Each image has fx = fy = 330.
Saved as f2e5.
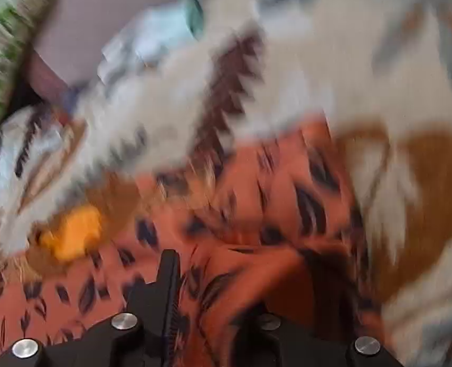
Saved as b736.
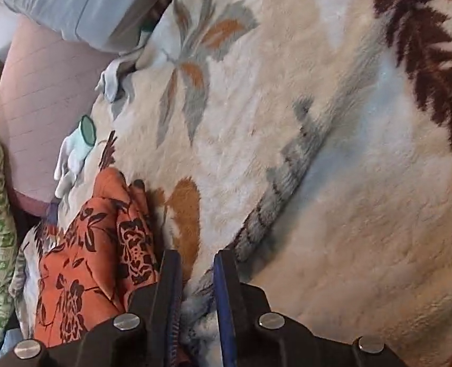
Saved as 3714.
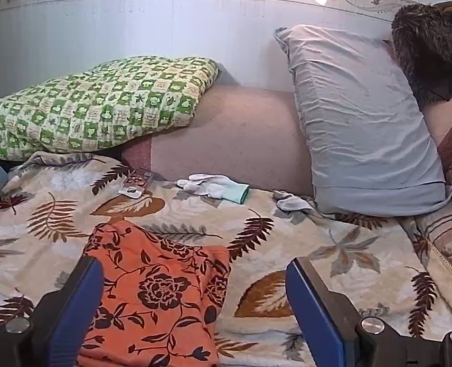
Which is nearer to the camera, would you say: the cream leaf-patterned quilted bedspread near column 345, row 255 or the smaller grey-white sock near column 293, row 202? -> the cream leaf-patterned quilted bedspread
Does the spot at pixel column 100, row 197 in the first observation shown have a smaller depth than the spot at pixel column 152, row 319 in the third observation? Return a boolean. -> true
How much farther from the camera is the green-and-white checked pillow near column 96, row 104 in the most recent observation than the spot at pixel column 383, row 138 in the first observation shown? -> 55.7 centimeters
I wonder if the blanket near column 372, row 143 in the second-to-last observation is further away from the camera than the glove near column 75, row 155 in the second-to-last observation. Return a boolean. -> false
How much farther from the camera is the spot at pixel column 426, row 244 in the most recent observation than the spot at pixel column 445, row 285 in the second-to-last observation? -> 53.4 centimeters
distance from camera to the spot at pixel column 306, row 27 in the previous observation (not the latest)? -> 19.2 centimeters
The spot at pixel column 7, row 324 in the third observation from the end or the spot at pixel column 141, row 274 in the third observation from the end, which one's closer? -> the spot at pixel column 141, row 274 in the third observation from the end
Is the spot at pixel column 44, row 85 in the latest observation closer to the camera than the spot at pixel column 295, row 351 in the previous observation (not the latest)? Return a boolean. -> false
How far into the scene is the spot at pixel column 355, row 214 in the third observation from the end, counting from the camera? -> 15.9 centimeters
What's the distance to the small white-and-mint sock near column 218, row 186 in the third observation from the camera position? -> 80.0 centimeters
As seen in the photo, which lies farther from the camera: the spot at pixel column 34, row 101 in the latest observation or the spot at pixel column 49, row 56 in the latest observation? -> the spot at pixel column 49, row 56 in the latest observation
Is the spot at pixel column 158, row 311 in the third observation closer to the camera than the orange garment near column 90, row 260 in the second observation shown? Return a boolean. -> false
